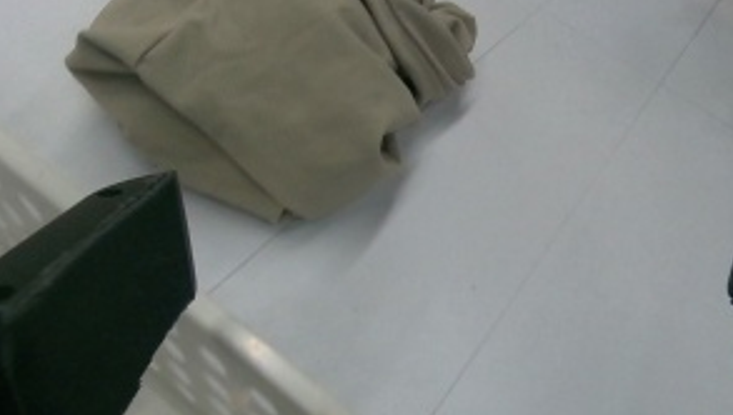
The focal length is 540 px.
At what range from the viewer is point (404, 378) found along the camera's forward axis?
19.6 centimetres

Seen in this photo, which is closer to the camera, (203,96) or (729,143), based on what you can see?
(203,96)

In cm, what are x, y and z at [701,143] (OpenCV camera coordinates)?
(19.7, -3.8, 30.0)

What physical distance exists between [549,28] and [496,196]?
0.150 meters

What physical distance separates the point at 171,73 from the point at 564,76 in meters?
0.221

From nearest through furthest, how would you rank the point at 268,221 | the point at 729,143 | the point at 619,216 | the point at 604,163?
the point at 268,221 < the point at 619,216 < the point at 604,163 < the point at 729,143

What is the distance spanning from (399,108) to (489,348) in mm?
101

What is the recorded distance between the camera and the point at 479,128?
0.915 feet

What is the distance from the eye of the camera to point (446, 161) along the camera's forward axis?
0.861ft

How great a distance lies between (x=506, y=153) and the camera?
0.271 m

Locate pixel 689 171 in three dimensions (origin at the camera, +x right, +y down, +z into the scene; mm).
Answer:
(180, -21, 284)

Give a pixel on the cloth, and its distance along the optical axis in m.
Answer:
[276,68], 0.198 m

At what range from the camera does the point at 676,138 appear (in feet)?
0.980

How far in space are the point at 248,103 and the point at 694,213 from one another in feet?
0.744

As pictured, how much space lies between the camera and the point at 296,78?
0.650 feet

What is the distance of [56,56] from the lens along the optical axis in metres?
0.269

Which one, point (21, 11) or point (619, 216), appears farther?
point (21, 11)

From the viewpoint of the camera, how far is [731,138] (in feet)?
1.006
